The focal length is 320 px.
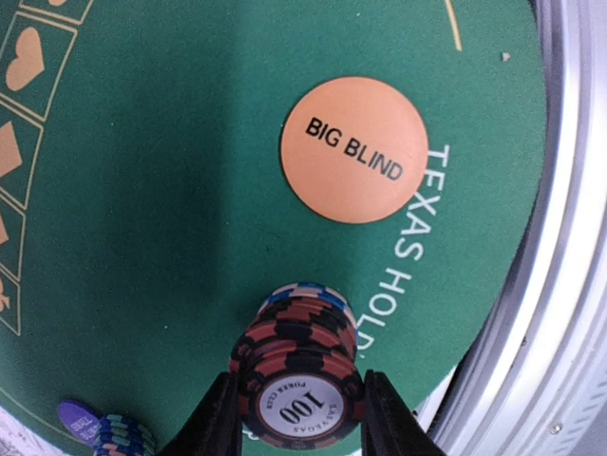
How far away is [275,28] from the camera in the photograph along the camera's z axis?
96 mm

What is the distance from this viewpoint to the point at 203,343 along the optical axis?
12.9 centimetres

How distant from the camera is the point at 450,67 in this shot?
9.6cm

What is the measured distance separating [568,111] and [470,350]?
12.1cm

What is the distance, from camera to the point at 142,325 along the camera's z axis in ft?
0.424

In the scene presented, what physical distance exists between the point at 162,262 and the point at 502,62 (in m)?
0.151

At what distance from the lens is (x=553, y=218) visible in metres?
0.109

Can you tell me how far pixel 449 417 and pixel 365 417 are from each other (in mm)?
130

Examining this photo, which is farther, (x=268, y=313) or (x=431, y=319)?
(x=431, y=319)

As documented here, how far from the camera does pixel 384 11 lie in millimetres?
92

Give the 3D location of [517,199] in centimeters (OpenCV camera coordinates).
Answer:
(8.2, -1.0, 10.5)

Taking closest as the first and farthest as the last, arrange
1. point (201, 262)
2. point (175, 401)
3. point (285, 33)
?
point (285, 33), point (201, 262), point (175, 401)

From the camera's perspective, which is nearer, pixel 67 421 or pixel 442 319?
pixel 442 319

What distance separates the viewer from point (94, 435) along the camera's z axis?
0.154 m

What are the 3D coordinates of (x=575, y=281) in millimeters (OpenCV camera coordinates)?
(130, 26, 116)

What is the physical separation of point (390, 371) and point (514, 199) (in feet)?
0.288

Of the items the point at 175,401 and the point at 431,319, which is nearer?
the point at 431,319

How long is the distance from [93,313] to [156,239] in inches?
2.27

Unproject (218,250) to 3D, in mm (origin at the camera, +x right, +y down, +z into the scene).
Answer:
(-31, 8, 117)

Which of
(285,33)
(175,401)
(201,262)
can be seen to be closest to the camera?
(285,33)

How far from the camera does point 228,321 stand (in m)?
0.125

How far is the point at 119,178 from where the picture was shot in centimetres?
11.2

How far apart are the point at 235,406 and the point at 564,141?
0.152m
